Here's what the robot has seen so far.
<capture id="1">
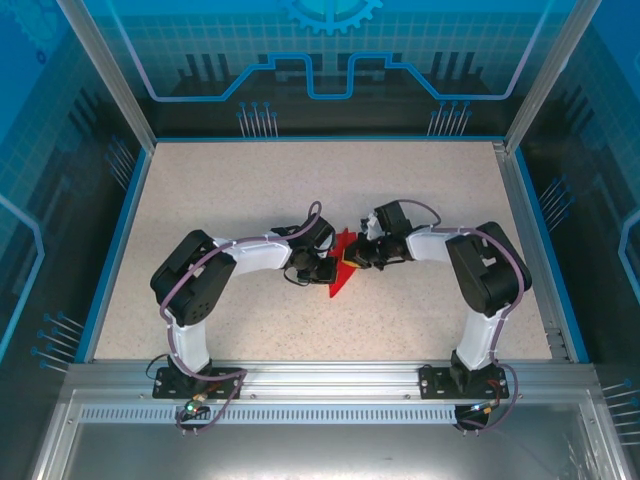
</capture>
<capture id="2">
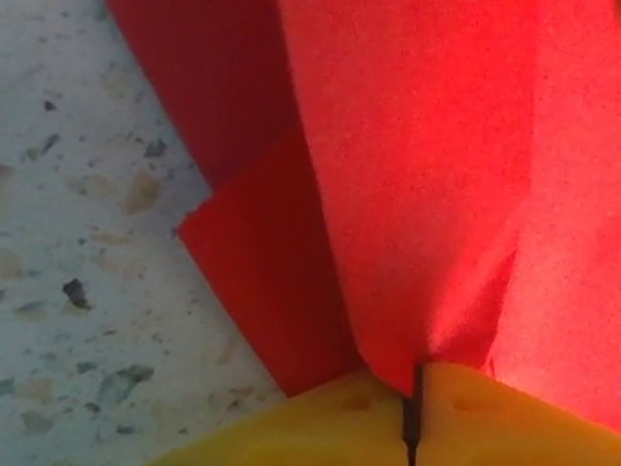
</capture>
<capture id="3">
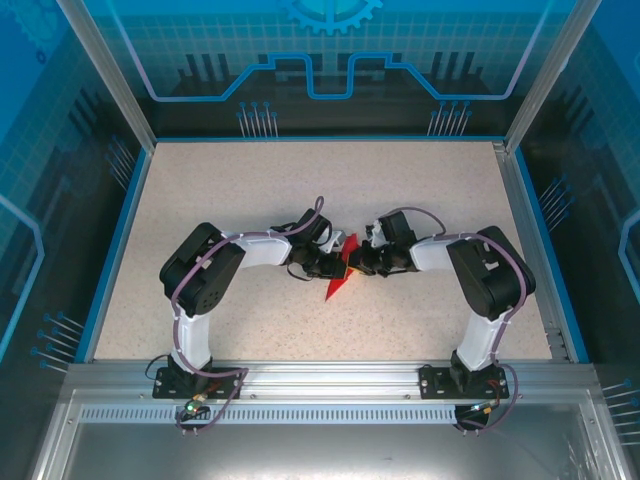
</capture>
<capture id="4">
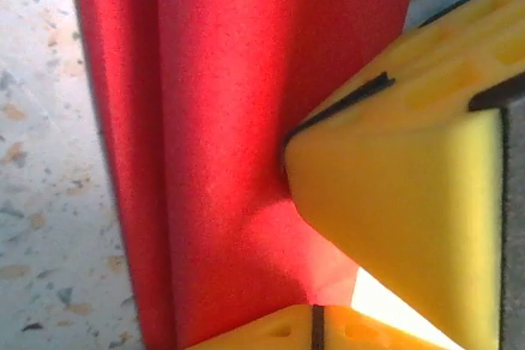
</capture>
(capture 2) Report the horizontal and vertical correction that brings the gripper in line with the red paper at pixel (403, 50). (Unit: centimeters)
Left: 0.1 cm, then up: 4.8 cm
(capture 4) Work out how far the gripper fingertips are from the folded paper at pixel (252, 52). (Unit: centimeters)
5.6 cm
